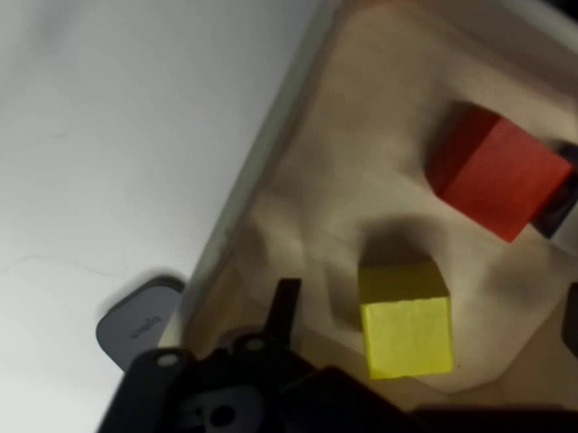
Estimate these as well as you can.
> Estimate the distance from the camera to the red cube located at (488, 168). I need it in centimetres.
14.4 centimeters
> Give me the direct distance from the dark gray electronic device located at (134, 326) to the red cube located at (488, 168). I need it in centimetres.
14.9 centimeters
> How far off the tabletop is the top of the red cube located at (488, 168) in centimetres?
3.4 centimeters
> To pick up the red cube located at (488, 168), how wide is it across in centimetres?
3.9 centimeters
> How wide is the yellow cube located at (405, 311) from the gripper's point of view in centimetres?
2.9 centimeters
